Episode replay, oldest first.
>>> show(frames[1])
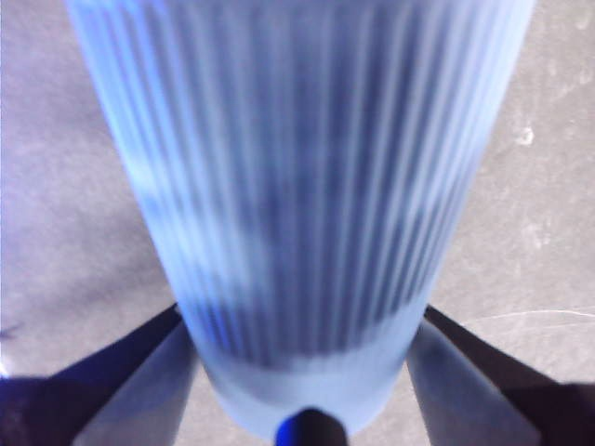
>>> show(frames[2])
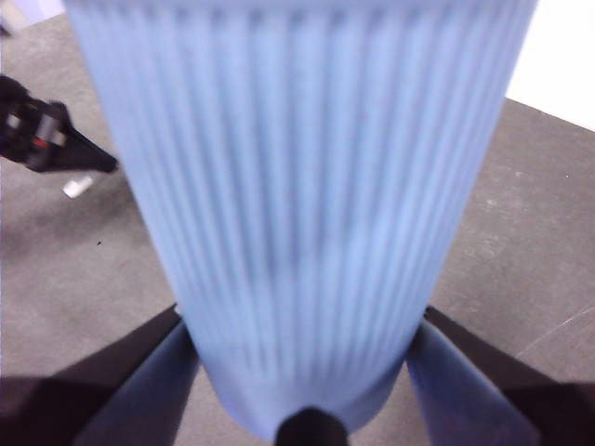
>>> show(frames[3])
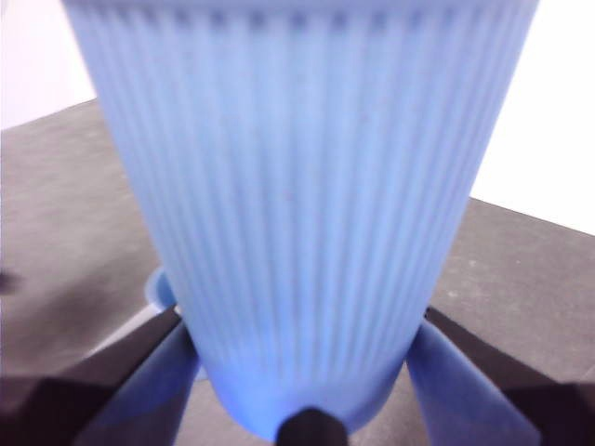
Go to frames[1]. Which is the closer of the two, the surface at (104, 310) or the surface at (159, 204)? Should be the surface at (159, 204).
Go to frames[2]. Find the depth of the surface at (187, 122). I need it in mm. Roughly 53 mm from the viewpoint.
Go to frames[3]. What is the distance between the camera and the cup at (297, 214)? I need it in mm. Maybe 58 mm.
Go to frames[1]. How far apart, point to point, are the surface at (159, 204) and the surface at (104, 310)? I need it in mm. I get 123 mm.
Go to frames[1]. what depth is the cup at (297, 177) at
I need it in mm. Maybe 55 mm.
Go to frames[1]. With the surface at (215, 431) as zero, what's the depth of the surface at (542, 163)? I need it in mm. The surface at (542, 163) sits 73 mm further back.
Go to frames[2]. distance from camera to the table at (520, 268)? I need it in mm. Looks like 498 mm.
